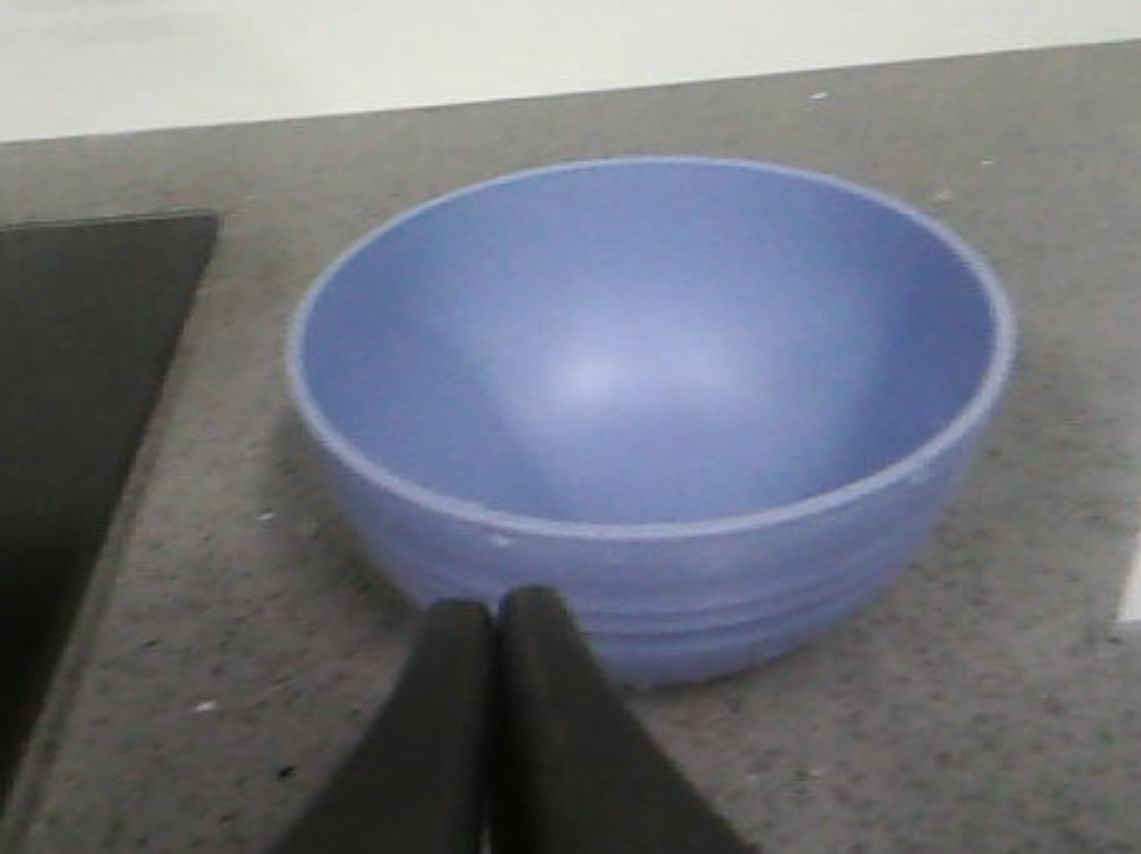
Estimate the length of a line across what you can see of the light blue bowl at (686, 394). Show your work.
True size ≈ 14.6 cm
Edge pixels: (326, 272), (941, 510)
Size in pixels = √((941 − 326)² + (510 − 272)²) = 659 px
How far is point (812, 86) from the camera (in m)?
0.548
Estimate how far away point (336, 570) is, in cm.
30.8
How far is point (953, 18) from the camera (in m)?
0.597
